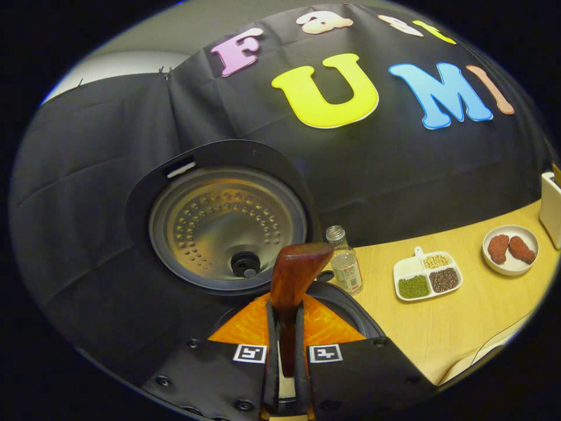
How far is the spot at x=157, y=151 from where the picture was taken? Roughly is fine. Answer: 69 centimetres.
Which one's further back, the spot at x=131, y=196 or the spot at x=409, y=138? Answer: The spot at x=409, y=138.
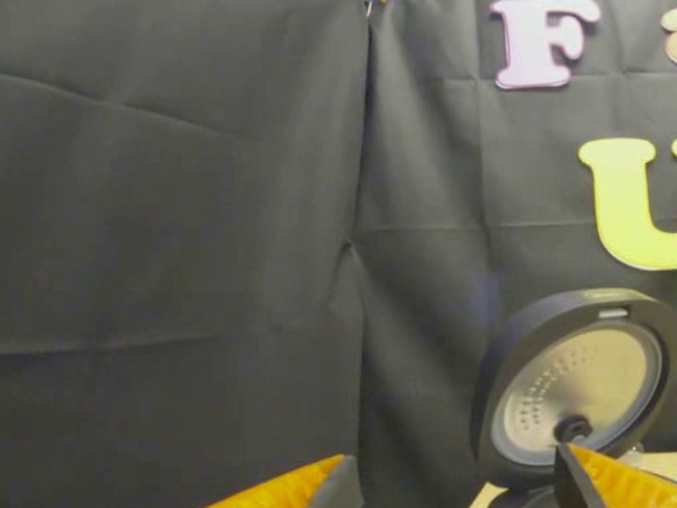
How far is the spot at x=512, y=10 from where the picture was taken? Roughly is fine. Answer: 95 centimetres.
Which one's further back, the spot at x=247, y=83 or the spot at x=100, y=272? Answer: The spot at x=247, y=83.
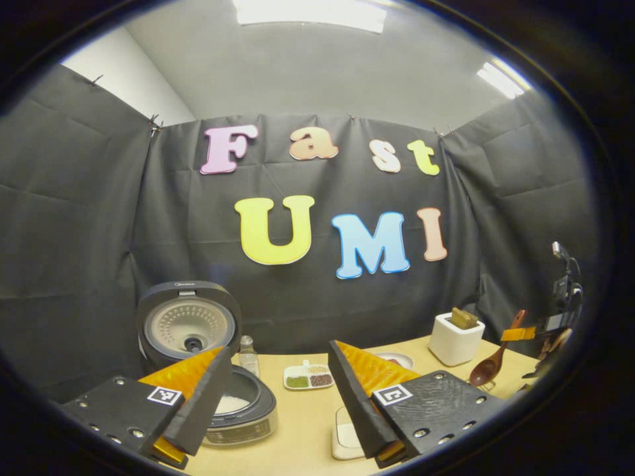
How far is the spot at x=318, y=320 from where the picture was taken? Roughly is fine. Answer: 82 centimetres.
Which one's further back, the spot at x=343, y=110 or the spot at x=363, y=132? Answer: The spot at x=343, y=110.
